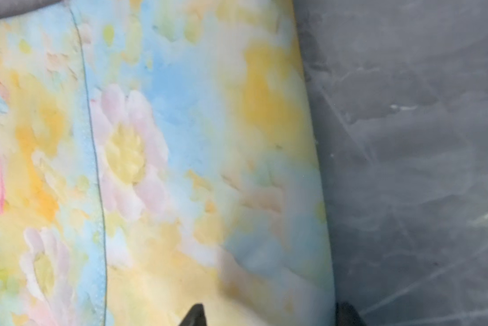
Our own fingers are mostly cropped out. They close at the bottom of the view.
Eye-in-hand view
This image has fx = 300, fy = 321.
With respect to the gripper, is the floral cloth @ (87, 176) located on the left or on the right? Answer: left
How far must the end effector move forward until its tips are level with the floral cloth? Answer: 4.3 centimetres
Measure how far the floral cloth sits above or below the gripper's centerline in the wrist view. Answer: 2.4 centimetres up
